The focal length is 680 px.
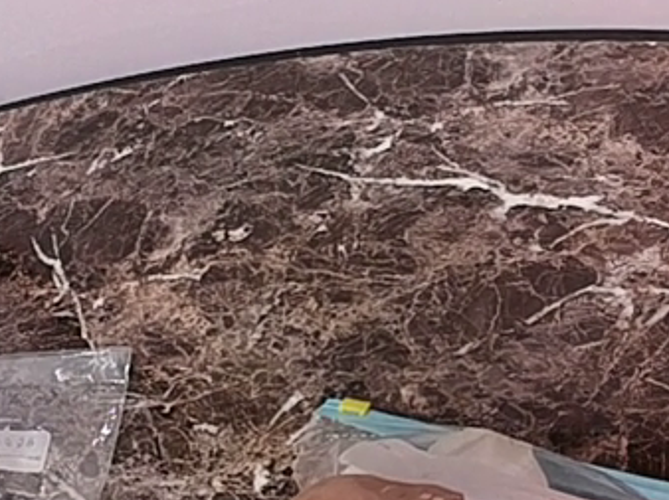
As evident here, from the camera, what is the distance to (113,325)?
426 mm

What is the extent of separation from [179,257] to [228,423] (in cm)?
13.0

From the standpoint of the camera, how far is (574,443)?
0.294 m

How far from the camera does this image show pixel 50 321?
450mm

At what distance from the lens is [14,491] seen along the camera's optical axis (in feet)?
1.243

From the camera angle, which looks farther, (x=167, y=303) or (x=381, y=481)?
(x=167, y=303)

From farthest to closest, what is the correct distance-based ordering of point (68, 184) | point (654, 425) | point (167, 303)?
point (68, 184) > point (167, 303) > point (654, 425)

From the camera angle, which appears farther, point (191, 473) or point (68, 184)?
point (68, 184)

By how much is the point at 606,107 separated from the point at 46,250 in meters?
0.413

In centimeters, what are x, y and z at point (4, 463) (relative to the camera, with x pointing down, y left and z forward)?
(13.4, 21.7, 39.3)

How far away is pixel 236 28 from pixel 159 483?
1.217ft

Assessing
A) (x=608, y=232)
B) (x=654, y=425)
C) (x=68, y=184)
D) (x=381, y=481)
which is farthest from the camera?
(x=68, y=184)

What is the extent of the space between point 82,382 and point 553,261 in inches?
11.58

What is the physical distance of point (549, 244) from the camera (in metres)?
0.359

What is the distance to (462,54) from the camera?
0.466 meters

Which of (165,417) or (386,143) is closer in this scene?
(165,417)

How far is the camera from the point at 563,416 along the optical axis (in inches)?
11.93

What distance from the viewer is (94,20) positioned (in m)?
0.567

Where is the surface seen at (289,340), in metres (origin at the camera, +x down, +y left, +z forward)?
(0.051, 0.025, 0.376)

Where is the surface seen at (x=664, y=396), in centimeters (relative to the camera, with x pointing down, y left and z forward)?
(6.7, -15.7, 29.2)

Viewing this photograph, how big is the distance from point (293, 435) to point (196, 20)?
14.60 inches

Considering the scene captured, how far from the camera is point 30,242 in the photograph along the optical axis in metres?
0.508

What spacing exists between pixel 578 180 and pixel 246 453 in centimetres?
24.2
